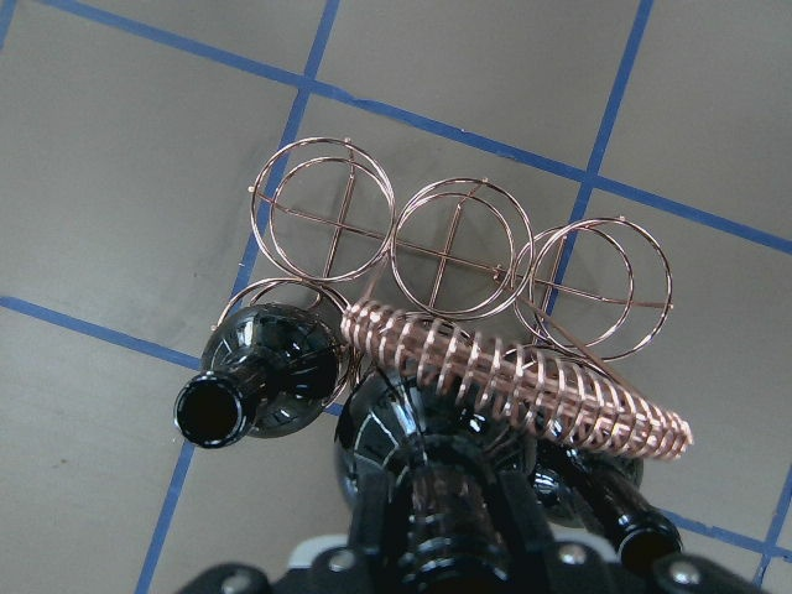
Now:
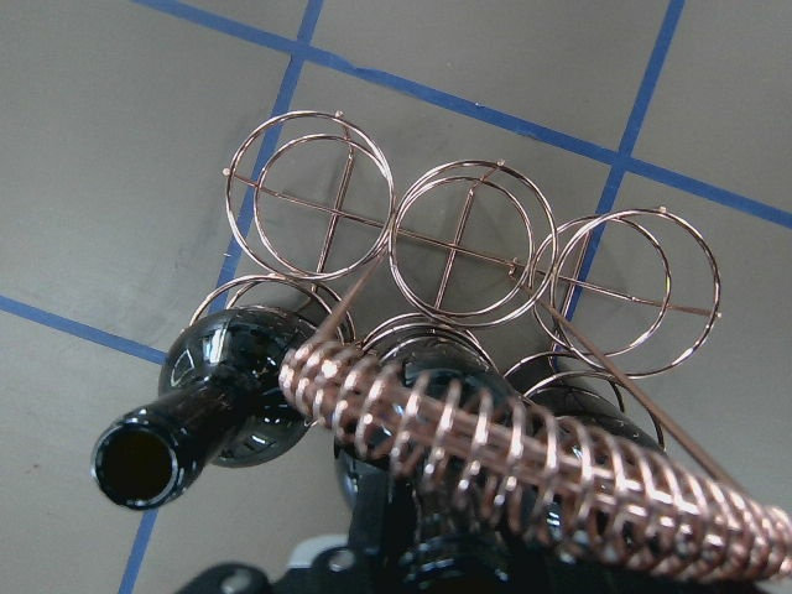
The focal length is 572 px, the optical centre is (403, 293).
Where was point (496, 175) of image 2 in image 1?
[481, 190]
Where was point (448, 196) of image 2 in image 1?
[439, 210]
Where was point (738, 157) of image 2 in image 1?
[690, 175]
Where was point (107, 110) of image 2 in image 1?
[133, 137]
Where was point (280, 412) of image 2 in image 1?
[303, 391]
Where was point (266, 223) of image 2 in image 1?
[278, 236]
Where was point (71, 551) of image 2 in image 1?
[95, 540]
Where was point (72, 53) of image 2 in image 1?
[101, 87]
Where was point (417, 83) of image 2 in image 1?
[410, 112]
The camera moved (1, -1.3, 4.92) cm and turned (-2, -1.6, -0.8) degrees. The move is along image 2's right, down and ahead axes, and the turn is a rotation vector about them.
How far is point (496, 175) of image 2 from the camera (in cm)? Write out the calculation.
Same point in image 1: (481, 190)
Lens distortion: small
Corrected for the turn = (481, 190) rotated by (2, 1.6, 0.8) degrees = (500, 170)
Shift in y = 170 - 175 = -5 px, too small to triangulate
Depth ~ 39.9 cm
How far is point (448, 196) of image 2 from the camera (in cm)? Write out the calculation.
Same point in image 1: (439, 210)
Lens distortion: small
Corrected for the turn = (439, 210) rotated by (2, 1.6, 0.8) degrees = (457, 190)
Shift in x = 457 - 448 = 9 px, too small to triangulate
Depth ~ 40.1 cm
